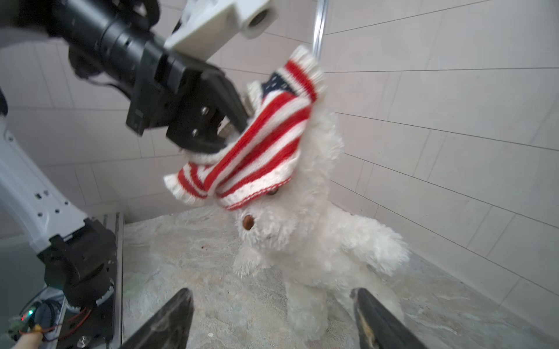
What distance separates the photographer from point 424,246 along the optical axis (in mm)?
592

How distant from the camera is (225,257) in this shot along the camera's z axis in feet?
1.679

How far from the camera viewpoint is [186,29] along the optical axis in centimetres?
14.9

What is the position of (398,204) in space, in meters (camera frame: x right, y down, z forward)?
(0.421, 0.051, 0.637)

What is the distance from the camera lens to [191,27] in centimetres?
14.7

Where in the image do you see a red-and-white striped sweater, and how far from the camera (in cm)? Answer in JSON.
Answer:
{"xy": [265, 142], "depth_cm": 16.4}

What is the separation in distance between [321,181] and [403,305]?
1.403 feet

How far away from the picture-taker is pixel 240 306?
15.78 inches

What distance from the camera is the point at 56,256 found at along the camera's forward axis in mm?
295

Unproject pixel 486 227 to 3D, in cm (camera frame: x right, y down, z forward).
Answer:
(52.8, 8.8, 47.5)

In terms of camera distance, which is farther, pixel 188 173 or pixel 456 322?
pixel 456 322

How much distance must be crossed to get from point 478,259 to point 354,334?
39.9 centimetres

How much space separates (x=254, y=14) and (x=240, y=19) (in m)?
0.011

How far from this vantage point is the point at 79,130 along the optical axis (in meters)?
0.521

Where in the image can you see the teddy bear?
[305,241]

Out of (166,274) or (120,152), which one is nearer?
(166,274)

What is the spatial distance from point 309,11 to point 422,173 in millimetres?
673

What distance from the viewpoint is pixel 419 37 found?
0.527 meters

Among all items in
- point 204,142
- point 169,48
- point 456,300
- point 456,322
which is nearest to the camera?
point 169,48
